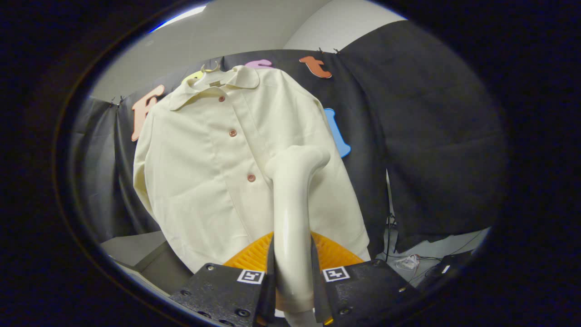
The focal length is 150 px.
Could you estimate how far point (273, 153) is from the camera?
0.902 feet

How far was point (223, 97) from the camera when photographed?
0.26m

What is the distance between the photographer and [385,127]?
72.9cm

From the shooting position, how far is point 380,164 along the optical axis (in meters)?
0.75

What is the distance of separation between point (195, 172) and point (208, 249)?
0.16 metres

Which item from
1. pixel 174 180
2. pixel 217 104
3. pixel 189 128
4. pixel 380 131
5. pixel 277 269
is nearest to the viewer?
pixel 277 269

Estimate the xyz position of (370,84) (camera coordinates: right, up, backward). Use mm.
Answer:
(500, 633, -722)

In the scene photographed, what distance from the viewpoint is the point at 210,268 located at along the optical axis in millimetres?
58

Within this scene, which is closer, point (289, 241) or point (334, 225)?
point (289, 241)

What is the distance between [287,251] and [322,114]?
0.33 metres

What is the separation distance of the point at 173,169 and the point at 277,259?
25.7 cm

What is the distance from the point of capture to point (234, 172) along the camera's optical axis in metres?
0.25

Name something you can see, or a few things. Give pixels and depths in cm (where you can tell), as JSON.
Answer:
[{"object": "garment steamer", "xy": [292, 204], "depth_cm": 12.7}, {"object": "hanger", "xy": [209, 74]}, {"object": "shirt", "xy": [236, 159], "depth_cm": 25.4}]

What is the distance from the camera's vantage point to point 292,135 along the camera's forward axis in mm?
290

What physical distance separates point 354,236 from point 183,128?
433 millimetres

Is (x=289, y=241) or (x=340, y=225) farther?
(x=340, y=225)

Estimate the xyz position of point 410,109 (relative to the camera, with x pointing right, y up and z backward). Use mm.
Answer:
(665, 395, -585)

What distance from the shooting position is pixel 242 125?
0.887 ft
